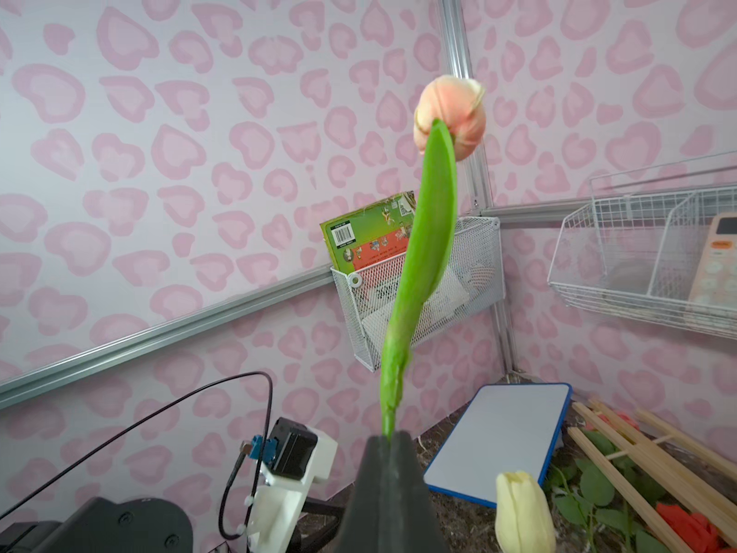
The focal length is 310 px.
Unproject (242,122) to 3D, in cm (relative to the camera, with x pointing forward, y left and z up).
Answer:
(53.5, 21.2, 24.4)

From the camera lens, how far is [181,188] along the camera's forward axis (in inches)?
20.02

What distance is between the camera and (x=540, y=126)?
576mm

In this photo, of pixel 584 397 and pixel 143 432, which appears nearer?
pixel 143 432

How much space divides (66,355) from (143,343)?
0.332ft

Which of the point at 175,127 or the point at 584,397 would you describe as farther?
the point at 584,397

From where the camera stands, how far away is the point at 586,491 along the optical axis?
1.490 ft

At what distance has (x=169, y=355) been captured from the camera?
1.717 ft

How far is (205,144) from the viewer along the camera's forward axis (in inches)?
20.32

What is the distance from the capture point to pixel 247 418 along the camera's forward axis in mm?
581

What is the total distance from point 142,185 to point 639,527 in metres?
0.84

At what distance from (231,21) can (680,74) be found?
0.66 meters

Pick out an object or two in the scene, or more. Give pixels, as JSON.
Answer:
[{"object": "pink tulip", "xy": [451, 120]}]

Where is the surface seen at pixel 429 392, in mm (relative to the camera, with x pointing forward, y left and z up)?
(748, -150, -264)

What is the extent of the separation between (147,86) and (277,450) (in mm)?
530

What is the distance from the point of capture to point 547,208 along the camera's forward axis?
22.23 inches

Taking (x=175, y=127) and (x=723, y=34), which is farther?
(x=175, y=127)

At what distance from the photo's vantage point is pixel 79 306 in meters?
0.47
